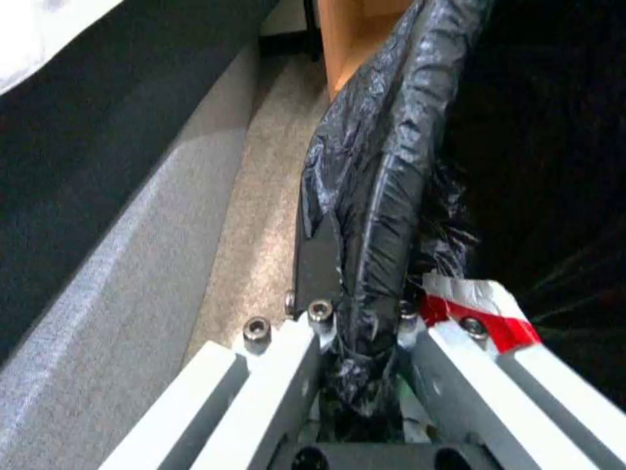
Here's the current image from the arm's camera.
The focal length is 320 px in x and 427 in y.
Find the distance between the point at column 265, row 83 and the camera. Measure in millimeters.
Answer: I'd say 855 millimeters.
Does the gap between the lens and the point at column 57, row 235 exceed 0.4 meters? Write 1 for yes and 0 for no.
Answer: 0
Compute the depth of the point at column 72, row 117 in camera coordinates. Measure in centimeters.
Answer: Its depth is about 25.5 centimeters.
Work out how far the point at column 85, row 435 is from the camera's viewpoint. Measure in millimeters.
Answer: Roughly 269 millimeters.
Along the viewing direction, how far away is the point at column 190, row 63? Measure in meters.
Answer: I'd say 0.393 meters.
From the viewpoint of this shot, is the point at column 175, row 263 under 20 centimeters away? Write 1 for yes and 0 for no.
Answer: 0
